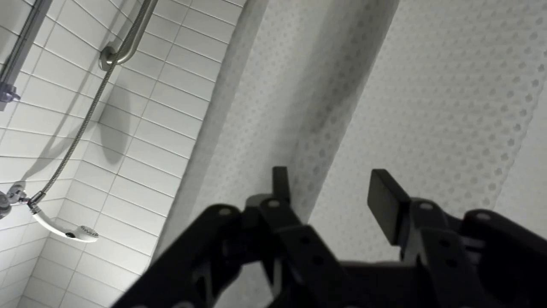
1. depth from camera for the hand shower at pixel x=83, y=234
Answer in cm.
97.2 centimetres.
2. the depth at the white dotted shower curtain at pixel x=448, y=111, in cm?
21.1 centimetres.
3. Depth check: which is nearer the camera, point x=351, y=155 or point x=160, y=220?
Point x=351, y=155.
4. Estimate how far from the lens point x=127, y=214 is. Answer in cm.
112.8 centimetres.
5. Who's closer to the camera, point x=411, y=224 or point x=154, y=201?
Point x=411, y=224.
6. Depth estimate for point x=166, y=132, please. Answer in cm.
113.7 centimetres.
7. Not the pixel distance, the real one: how far is point x=127, y=214 from the hand shower at pixel x=83, y=234, in cm?
17.1 centimetres.
